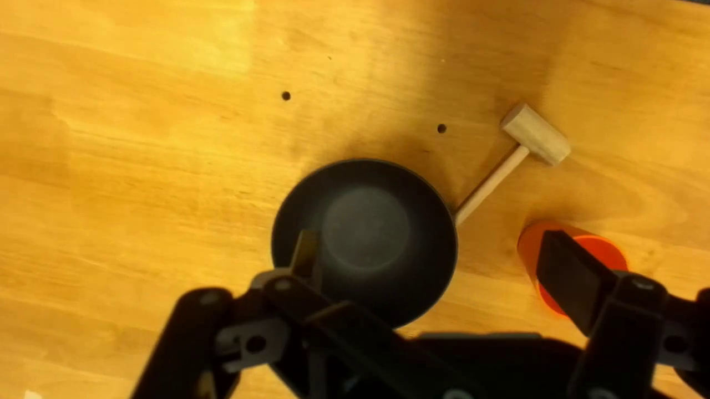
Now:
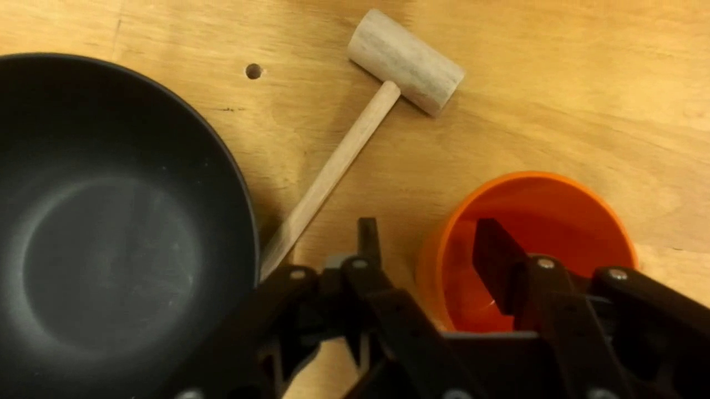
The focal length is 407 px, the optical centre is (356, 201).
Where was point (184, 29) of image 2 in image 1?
[403, 101]
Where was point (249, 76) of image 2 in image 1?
[439, 131]
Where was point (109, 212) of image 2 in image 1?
[363, 204]
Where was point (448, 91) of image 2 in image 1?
[559, 159]
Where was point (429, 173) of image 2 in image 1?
[536, 192]
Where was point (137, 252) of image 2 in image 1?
[377, 224]
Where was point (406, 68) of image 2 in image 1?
[536, 145]
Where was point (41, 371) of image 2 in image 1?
[338, 275]
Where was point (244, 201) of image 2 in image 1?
[451, 228]
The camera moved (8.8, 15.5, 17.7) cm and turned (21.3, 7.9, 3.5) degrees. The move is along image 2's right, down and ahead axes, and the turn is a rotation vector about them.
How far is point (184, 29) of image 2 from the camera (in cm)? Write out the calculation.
Match in image 1: (403, 101)
Lens distortion: small
Without the rotation = (403, 101) rotated by (-21.3, -7.9, -3.5) degrees = (344, 254)
Shift in y = 254 - 29 = 225 px
Pixels from centre = 254 - 201 = 53 px
Depth = (focal length * move down - pixels from centre * move ahead) / shift = (407 * 15.5 - 53 * 17.7) / 225 = (6308.5 - 938.1) / 225 = 5370.4 / 225 = 23.9 cm
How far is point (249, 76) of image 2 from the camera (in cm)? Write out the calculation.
Match in image 1: (439, 131)
Lens distortion: small
Without the rotation = (439, 131) rotated by (-21.3, -7.9, -3.5) degrees = (382, 281)
Shift in y = 281 - 76 = 205 px
Pixels from centre = 281 - 201 = 80 px
Depth = (focal length * move down - pixels from centre * move ahead) / shift = (407 * 15.5 - 80 * 17.7) / 205 = (6308.5 - 1416) / 205 = 4892.5 / 205 = 23.9 cm
